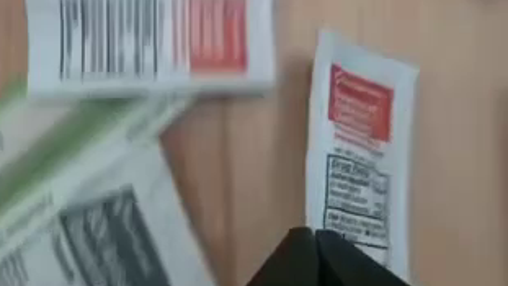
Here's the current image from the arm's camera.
If the image is covered over from the top downward, is the red label at pixel x=361, y=103 hidden before the red-labelled packet at pixel x=348, y=218? yes
Taking max over x of the image's centre point and the red label at pixel x=361, y=103, which would be picked, the centre or the object? the object
